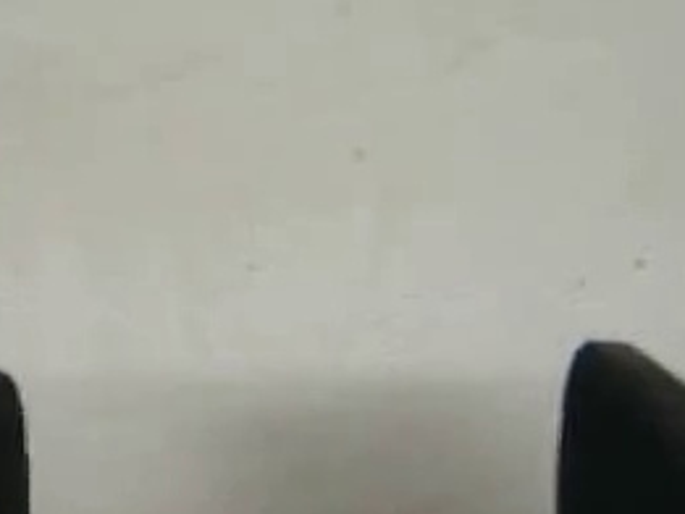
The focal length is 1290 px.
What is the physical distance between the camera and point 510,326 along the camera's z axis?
206 millimetres

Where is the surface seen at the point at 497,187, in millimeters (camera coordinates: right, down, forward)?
(25, -11, 208)

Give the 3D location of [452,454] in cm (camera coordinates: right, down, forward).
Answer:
(1.7, 3.0, 20.4)

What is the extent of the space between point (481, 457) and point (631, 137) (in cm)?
5.5

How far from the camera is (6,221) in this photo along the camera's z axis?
0.212 meters

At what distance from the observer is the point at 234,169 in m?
0.211

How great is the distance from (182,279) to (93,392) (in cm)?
2.3

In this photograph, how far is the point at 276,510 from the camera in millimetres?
204

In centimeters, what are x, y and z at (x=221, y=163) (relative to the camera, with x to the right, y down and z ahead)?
(-2.0, -1.5, 21.1)

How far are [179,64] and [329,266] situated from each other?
4.2 centimetres

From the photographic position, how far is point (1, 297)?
21.0 cm

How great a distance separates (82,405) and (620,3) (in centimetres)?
10.8

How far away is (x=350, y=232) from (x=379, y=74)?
0.087ft

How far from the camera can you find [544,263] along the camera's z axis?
0.678ft

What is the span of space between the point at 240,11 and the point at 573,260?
68 mm

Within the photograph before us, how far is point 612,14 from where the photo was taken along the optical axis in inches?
8.29

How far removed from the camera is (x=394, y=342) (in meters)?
0.206

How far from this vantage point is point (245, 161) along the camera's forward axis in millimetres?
211
